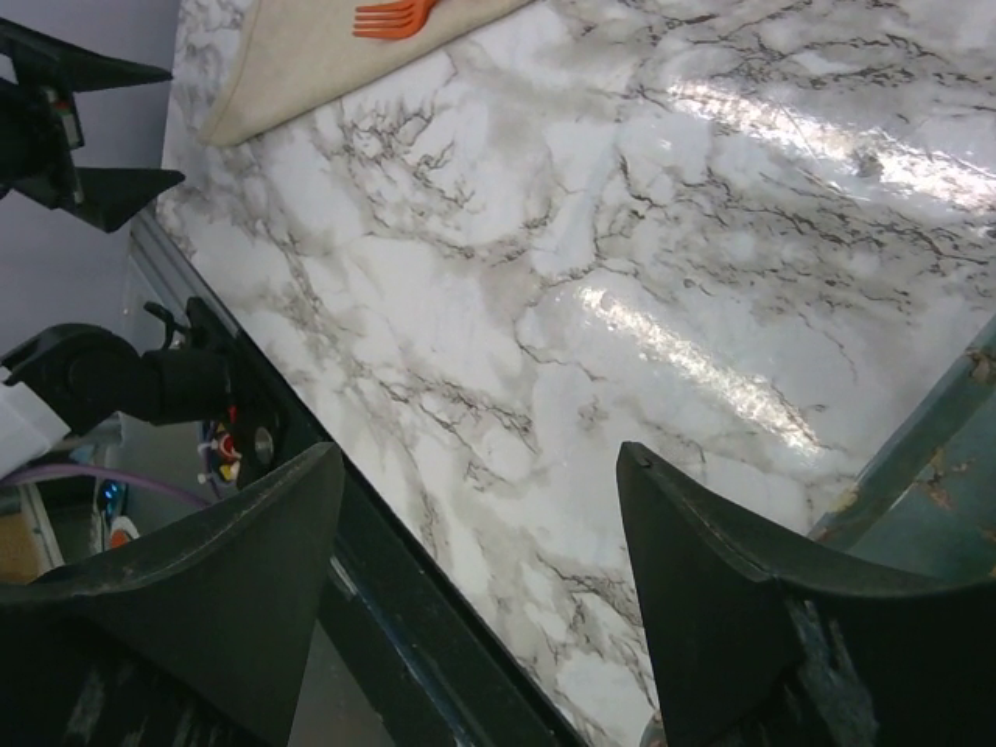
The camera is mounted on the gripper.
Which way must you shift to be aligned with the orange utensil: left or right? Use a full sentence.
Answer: With respect to the fingers, the orange utensil is located on the left.
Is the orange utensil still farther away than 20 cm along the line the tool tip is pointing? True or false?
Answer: true
